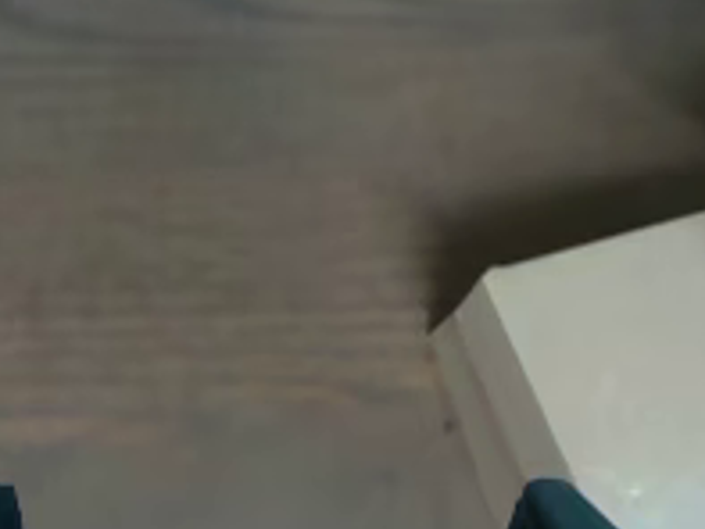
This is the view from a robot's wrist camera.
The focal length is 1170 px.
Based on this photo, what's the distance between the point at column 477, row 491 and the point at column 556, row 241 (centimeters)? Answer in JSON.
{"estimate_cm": 14.2}
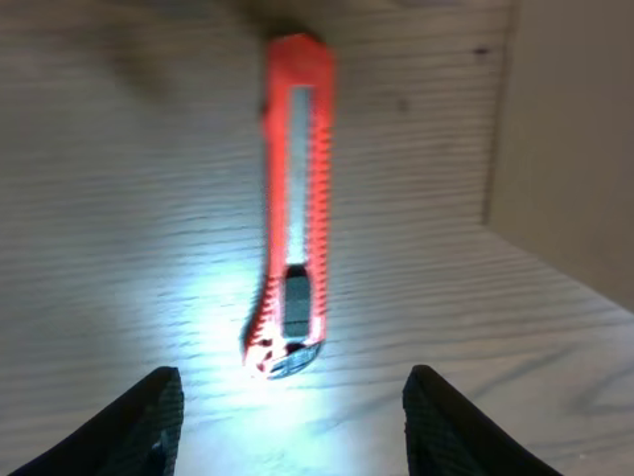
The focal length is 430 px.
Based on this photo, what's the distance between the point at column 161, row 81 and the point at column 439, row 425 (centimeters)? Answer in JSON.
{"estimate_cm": 14.1}
